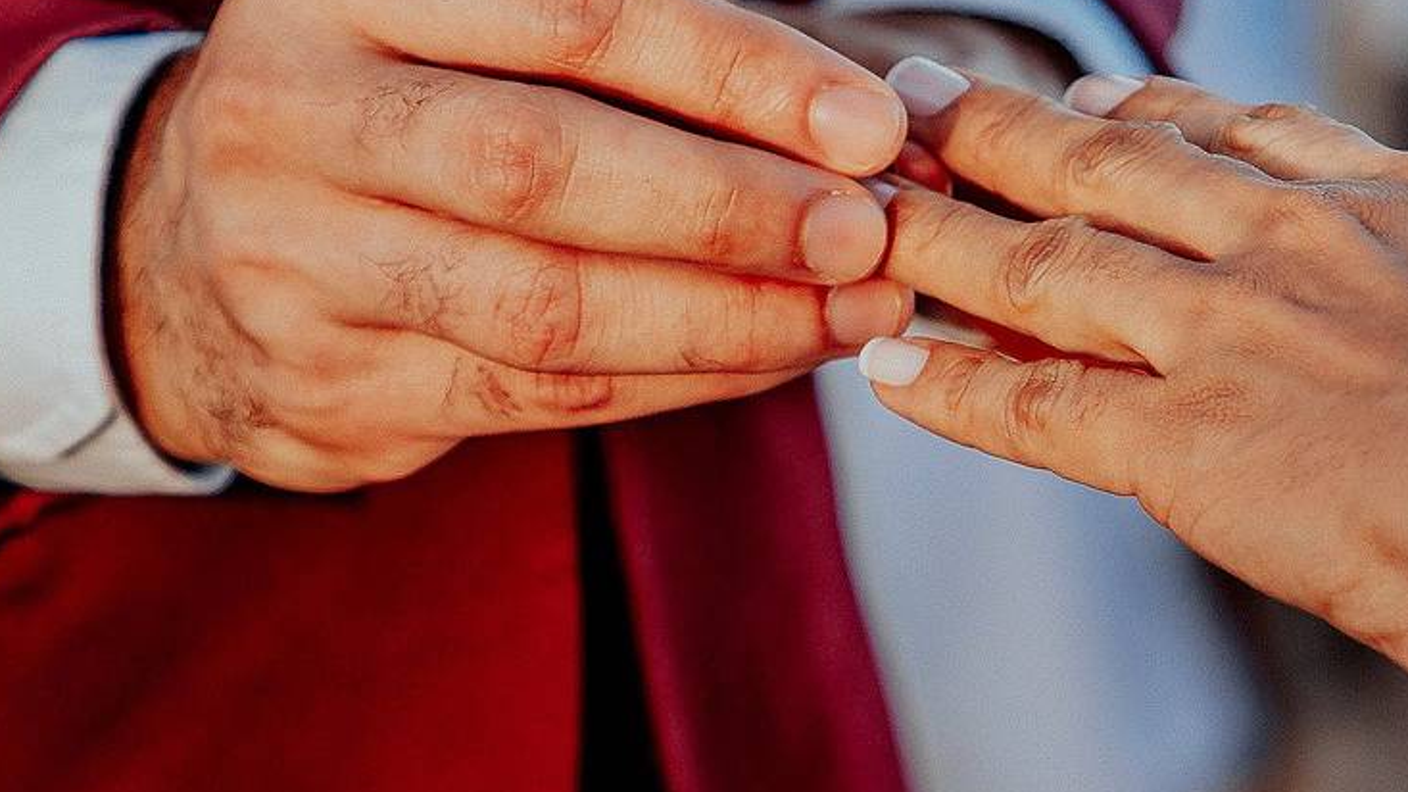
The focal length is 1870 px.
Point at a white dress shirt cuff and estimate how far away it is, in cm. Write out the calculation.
Pixel: (41, 291)
Edges: (22, 483), (64, 45)
Apparent size = √((64 - 22)² + (483 - 45)²) = 440 px
Physical size ≈ 7.5 cm
Distance = focal length × physical size / apparent size = 1870 × 7.5 / 440 = 31.9 cm
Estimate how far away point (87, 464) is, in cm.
33.1
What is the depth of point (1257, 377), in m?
0.292
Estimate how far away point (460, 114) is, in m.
0.286
